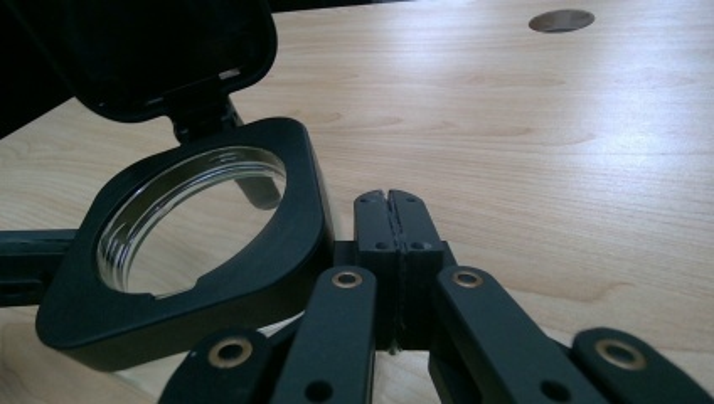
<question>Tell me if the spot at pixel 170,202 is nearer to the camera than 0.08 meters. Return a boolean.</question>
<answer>False</answer>
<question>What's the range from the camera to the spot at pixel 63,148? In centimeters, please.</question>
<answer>36.2 centimeters</answer>
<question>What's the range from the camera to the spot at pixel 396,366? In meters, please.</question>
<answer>0.137 meters</answer>
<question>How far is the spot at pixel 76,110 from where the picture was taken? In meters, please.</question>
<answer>0.437 meters</answer>
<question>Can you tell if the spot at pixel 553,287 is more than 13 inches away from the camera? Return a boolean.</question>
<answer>False</answer>
